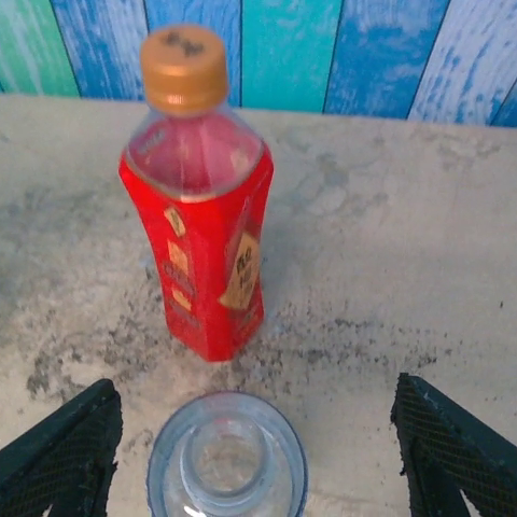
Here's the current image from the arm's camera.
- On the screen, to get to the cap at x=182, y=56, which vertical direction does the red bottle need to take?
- up
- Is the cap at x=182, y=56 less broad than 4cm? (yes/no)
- yes
